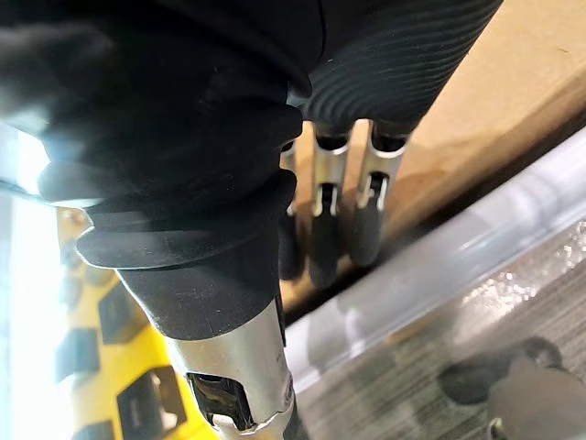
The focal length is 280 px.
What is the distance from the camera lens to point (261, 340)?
90 millimetres

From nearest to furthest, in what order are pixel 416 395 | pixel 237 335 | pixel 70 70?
pixel 70 70, pixel 237 335, pixel 416 395

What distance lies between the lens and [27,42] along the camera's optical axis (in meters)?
0.038

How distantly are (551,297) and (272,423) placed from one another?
652mm

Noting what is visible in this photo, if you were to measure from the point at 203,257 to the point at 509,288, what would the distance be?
25.93 inches

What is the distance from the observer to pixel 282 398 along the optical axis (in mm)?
107

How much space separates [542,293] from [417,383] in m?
0.296

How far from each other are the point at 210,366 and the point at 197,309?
2.3 centimetres

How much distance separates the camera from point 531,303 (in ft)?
1.723

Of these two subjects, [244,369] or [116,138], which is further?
[244,369]

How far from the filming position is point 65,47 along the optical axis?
39mm

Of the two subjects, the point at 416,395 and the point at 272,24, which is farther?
the point at 416,395

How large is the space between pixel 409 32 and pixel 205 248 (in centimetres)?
6.6

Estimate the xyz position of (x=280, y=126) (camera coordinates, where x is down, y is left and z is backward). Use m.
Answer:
(-0.023, 0.001, -0.062)

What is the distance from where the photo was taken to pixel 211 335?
0.270ft

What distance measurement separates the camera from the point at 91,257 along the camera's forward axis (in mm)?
68

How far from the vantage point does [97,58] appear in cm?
4.1

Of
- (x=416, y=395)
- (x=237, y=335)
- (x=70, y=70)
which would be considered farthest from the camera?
(x=416, y=395)

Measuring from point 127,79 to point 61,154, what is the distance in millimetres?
21

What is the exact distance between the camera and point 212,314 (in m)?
0.079

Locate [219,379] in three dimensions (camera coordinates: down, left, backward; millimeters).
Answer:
(49, 22, -90)

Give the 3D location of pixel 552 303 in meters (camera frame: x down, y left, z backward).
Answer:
(0.137, -0.500, -0.514)

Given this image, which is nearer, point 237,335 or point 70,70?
point 70,70
